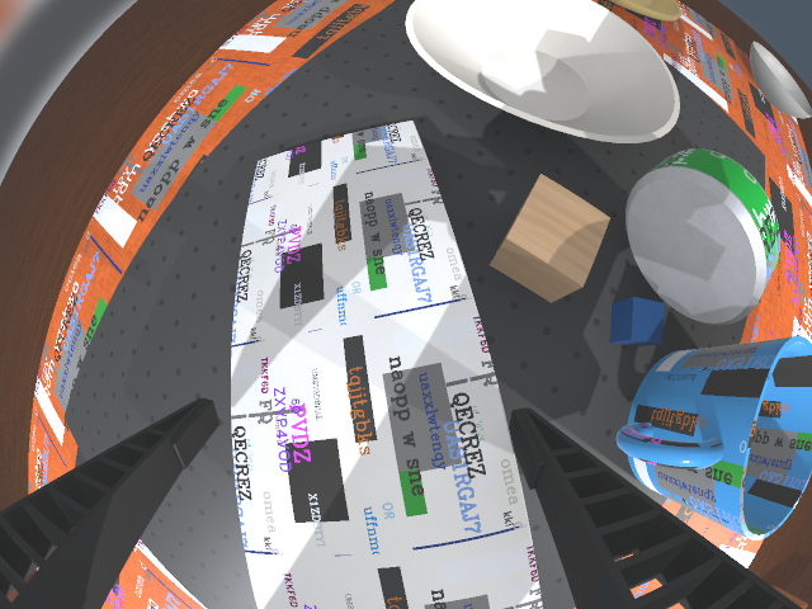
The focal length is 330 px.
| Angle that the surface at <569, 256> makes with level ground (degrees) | 0 |
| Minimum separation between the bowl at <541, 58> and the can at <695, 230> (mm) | 11 |
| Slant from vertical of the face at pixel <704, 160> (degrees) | 45 |
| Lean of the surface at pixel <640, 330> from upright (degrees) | 90 |
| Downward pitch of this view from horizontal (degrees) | 80 |
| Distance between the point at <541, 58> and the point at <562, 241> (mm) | 168 |
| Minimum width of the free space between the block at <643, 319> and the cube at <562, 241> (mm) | 32 |
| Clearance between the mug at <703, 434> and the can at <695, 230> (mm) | 10 |
